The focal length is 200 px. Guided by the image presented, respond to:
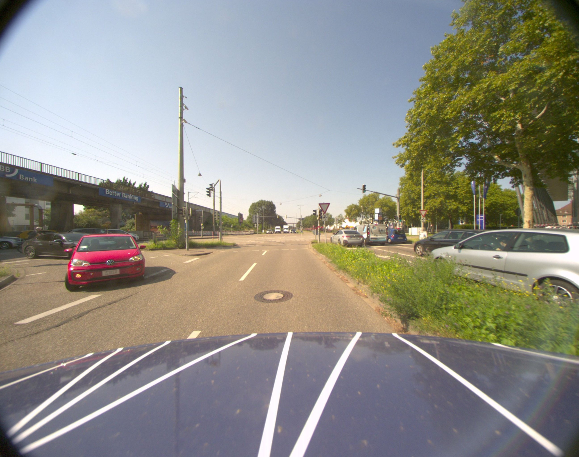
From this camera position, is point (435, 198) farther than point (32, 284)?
Yes

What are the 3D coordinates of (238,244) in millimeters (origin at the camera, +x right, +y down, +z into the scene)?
(-5233, 1399, 20519)

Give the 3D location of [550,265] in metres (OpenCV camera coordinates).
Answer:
(4.37, 0.59, 3.42)

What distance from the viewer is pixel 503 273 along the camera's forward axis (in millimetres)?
4094

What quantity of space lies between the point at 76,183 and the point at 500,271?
104 ft

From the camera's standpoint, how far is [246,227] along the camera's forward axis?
229 feet

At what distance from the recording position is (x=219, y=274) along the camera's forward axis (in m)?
7.52

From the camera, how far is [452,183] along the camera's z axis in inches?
1617

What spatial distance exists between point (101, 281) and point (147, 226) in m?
45.4

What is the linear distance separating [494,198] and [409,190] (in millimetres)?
34239

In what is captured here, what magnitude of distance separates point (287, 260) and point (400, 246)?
12627 millimetres

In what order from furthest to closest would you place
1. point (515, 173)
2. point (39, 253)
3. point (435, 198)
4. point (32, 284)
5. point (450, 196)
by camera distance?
point (450, 196) > point (435, 198) > point (515, 173) > point (39, 253) > point (32, 284)

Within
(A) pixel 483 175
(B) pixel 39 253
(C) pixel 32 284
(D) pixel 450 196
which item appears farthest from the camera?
(D) pixel 450 196

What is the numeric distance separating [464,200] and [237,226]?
53.8 meters

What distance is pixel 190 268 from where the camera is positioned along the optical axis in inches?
343

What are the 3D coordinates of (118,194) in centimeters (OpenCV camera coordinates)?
(-2195, -462, 2586)

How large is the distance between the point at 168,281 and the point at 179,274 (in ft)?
3.74

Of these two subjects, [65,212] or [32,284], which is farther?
[65,212]

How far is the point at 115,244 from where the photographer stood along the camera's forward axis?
6892 millimetres

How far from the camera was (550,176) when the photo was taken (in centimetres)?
1364

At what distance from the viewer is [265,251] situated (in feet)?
48.4

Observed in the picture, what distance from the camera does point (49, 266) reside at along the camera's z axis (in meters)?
9.72

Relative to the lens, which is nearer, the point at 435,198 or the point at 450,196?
the point at 435,198
